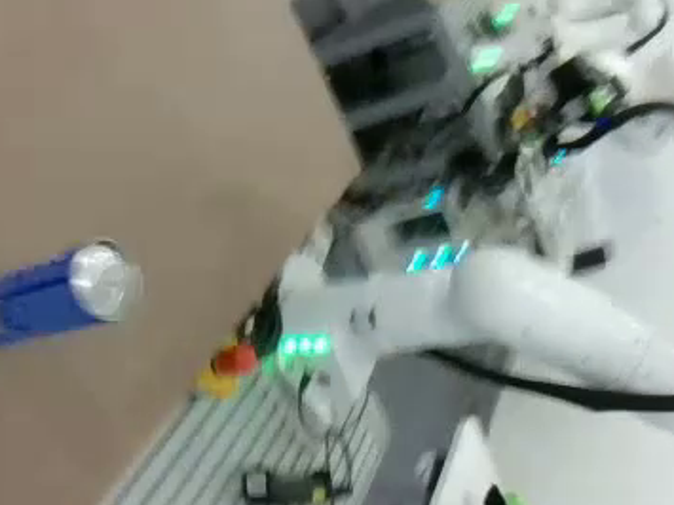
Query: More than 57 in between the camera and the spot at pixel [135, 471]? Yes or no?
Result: no
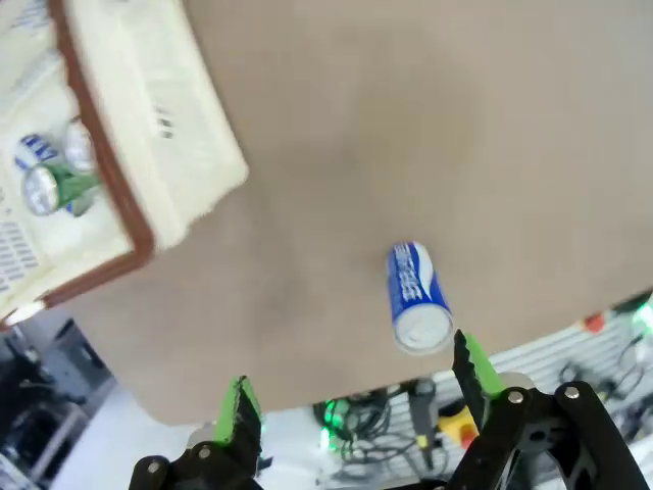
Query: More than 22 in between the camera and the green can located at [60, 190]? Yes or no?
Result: no
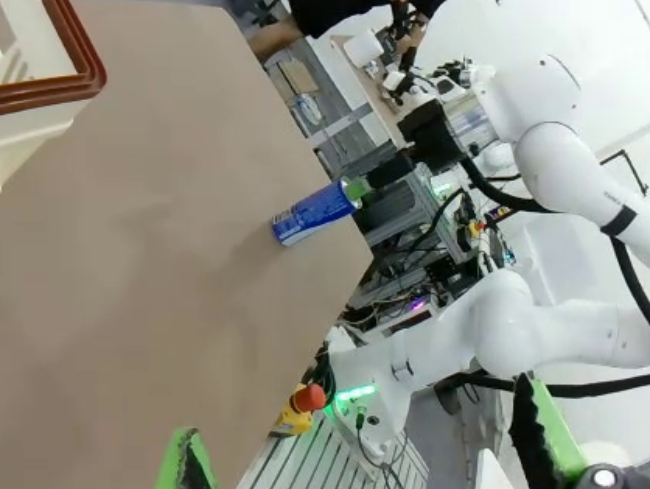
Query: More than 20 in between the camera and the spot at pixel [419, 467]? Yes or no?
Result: yes
